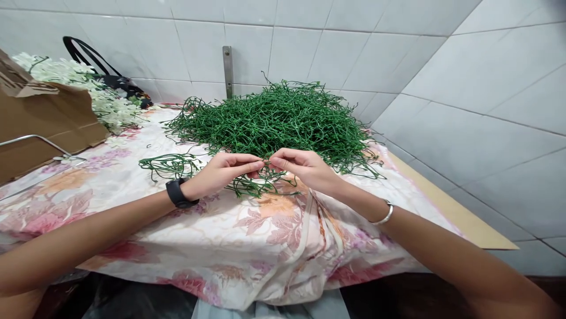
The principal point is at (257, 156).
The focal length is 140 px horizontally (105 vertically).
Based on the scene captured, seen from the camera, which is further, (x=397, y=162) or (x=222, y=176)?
(x=397, y=162)

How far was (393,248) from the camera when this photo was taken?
19.0 cm

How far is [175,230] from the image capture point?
0.190 metres

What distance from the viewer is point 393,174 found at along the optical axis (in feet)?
0.980

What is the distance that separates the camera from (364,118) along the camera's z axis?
660 mm

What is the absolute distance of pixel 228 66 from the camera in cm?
50.4

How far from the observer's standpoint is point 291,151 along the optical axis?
0.200m

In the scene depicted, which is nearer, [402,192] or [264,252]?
[264,252]

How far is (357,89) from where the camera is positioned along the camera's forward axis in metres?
0.556

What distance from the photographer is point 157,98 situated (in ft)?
2.015

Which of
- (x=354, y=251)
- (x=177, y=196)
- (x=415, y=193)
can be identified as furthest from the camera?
(x=415, y=193)

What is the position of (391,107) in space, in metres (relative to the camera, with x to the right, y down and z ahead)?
(0.575, -0.281, 0.598)

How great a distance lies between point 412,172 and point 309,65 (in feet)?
1.771

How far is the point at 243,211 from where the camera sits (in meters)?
0.214

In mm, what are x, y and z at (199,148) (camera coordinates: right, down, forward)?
(-148, -30, 359)

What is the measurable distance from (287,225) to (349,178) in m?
0.187

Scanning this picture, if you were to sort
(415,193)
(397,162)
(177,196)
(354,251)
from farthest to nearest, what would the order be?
(397,162) > (415,193) > (354,251) > (177,196)

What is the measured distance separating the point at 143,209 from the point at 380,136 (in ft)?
2.852

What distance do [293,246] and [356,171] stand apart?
24.1 cm

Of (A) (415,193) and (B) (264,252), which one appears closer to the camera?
(B) (264,252)

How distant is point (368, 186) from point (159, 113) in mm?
711

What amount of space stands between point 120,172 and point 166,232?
0.195 meters

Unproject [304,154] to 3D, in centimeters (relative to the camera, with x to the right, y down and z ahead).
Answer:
(6.5, -0.5, 19.0)
